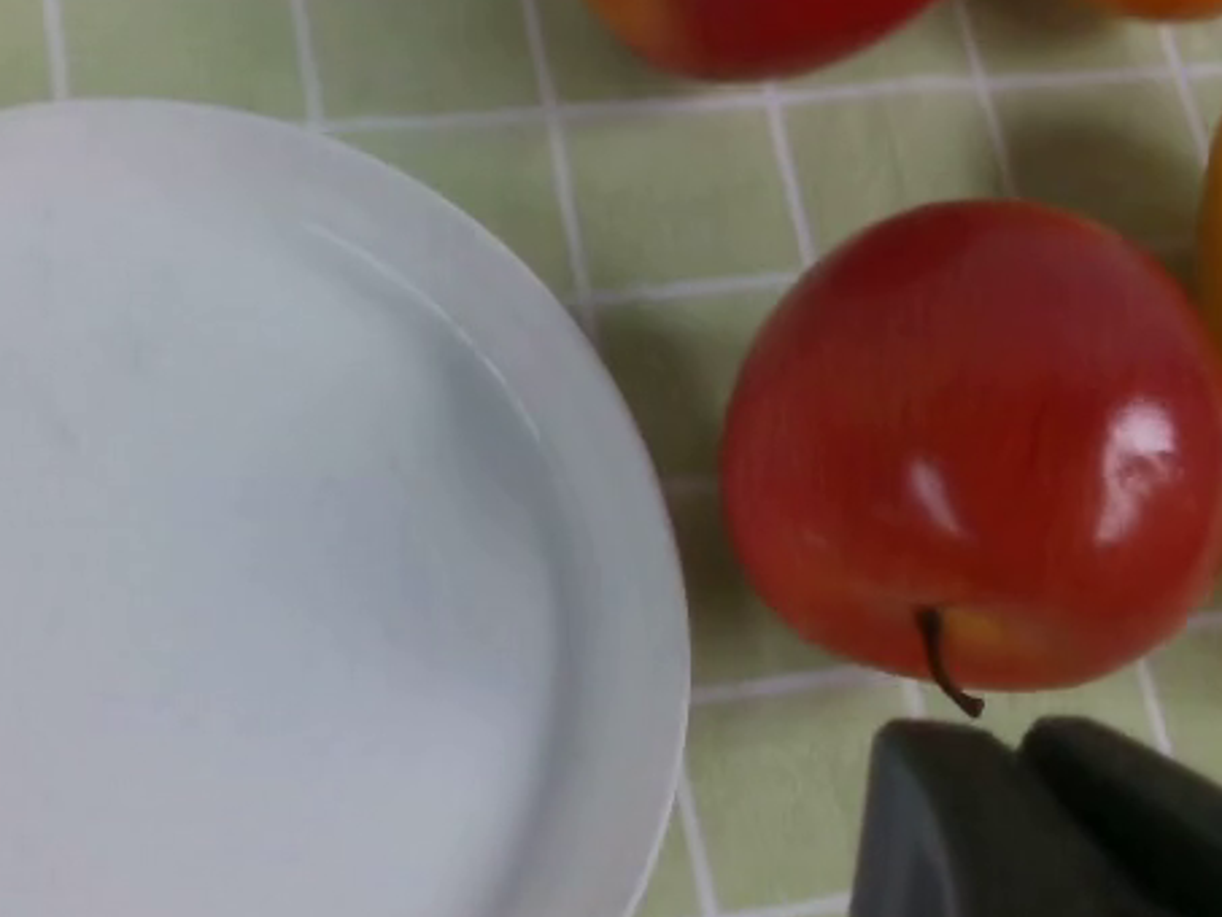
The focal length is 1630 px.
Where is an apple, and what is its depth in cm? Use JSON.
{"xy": [977, 451], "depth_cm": 24.1}
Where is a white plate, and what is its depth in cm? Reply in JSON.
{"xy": [109, 632], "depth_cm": 28.3}
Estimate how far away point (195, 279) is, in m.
0.304
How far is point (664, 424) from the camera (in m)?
0.314
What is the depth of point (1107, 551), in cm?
24.0
